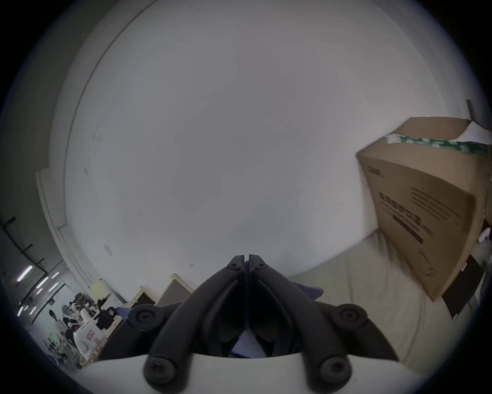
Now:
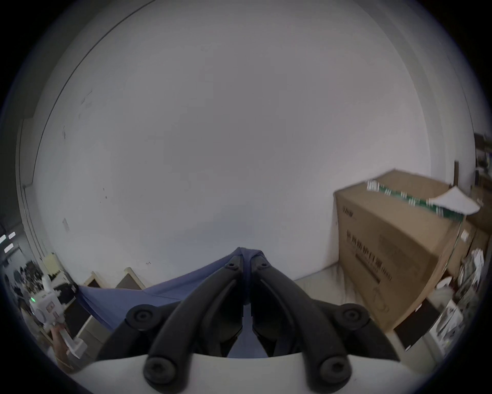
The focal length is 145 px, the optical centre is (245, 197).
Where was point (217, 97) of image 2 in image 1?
[216, 94]
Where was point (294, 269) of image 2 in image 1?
[336, 244]
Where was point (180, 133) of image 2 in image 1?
[193, 136]
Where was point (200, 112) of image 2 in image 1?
[205, 112]
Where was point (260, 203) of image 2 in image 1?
[285, 182]
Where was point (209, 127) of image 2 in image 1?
[218, 123]
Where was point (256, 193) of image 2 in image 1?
[278, 173]
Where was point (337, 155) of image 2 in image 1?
[349, 116]
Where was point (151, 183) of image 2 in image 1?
[179, 188]
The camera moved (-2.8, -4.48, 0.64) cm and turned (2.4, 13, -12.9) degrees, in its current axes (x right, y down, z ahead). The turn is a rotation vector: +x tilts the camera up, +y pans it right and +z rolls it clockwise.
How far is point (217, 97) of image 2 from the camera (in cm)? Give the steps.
In image 1: (216, 94)
Lens distortion: too large to triangulate
Depth ≈ 55.7 cm
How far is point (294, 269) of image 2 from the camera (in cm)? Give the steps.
In image 1: (336, 244)
Lens distortion: too large to triangulate
Depth ≈ 79.6 cm
